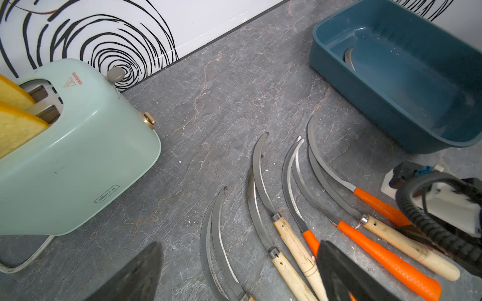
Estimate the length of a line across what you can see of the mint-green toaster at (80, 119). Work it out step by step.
Physical size ≈ 23.8 cm
Edge pixels: (80, 61), (80, 225)
Size in pixels = 225 − 61 = 164 px
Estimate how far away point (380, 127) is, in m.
0.349
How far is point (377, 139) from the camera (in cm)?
35.3
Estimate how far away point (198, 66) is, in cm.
44.1
